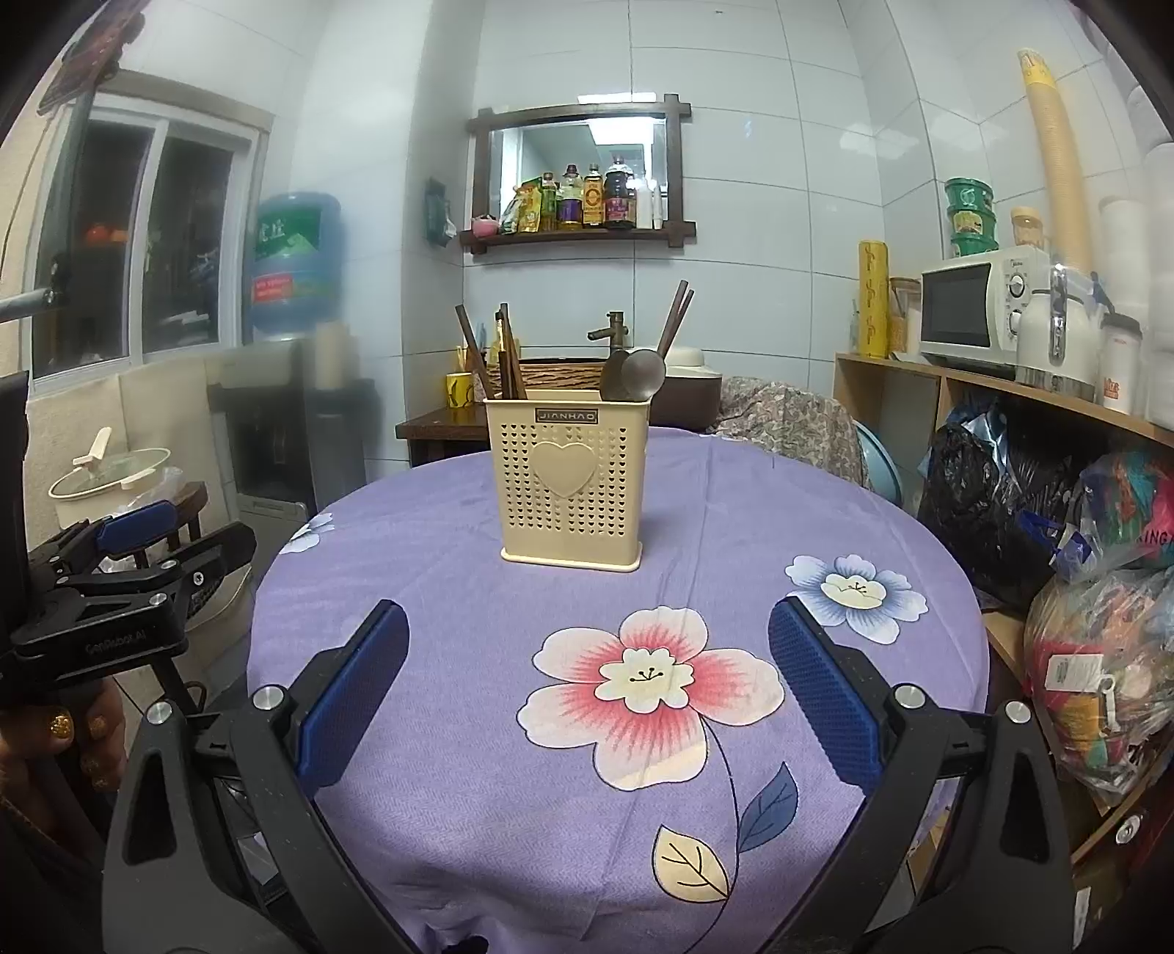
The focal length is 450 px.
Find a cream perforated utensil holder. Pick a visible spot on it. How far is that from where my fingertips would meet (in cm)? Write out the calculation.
Where the fingertips would meet: pixel (592, 598), depth ≈ 12.9 cm
Cream perforated utensil holder: pixel (569, 452), depth ≈ 37.6 cm
Forward = object depth − fingertip depth = 37.6 − 12.9 = 24.7 cm
Right of the fingertips ≈ -1.7 cm
Down from the fingertips ≈ -5.4 cm
Distance = √(forward² + right² + down²) = √(24.7² + (-1.7)² + (-5.4)²) = 25.3 cm
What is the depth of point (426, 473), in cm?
68.0
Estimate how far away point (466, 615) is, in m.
0.334
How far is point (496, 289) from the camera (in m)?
1.424
